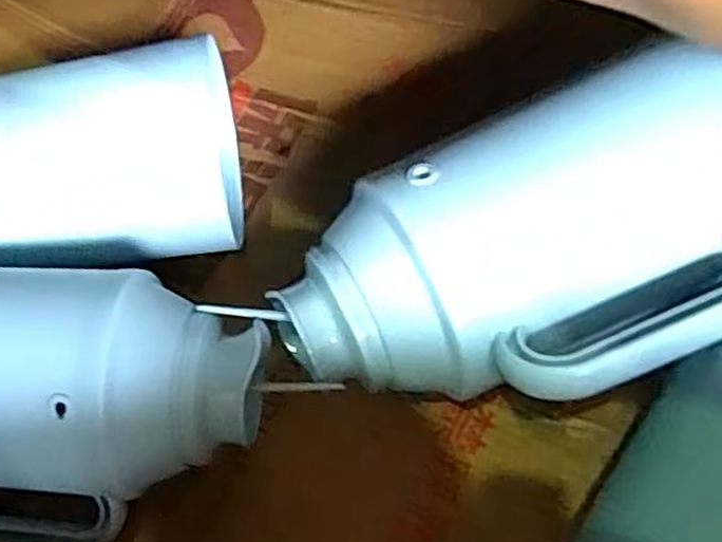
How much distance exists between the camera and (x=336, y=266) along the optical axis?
0.46 m

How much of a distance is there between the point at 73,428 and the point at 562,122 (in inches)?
13.03

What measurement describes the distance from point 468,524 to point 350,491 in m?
0.08

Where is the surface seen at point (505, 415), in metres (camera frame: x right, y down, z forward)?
(0.093, 0.099, 0.533)

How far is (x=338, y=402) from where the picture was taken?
20.94 inches

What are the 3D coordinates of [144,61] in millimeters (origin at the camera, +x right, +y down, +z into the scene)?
(-154, -146, 526)

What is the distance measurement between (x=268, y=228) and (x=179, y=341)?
0.19 meters

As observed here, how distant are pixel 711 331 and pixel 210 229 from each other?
1.055 feet

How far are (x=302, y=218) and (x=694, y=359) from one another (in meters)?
0.31

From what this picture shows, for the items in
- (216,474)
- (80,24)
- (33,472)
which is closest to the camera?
(33,472)

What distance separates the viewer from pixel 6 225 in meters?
0.53

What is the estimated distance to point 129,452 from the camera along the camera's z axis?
0.44 m

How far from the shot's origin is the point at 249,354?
1.566 feet

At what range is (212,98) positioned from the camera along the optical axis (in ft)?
1.75

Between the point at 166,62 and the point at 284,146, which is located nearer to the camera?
the point at 166,62

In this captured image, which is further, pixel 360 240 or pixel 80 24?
pixel 80 24

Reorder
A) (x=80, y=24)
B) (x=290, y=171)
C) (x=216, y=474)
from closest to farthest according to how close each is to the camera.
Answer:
(x=216, y=474)
(x=290, y=171)
(x=80, y=24)

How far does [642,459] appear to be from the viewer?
413mm

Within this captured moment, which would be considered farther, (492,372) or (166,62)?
(166,62)

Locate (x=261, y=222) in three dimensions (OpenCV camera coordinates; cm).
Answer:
(-8.6, -4.0, 63.7)

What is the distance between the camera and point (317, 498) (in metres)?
0.50

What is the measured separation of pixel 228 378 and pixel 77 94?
233 millimetres

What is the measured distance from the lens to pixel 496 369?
0.45 metres
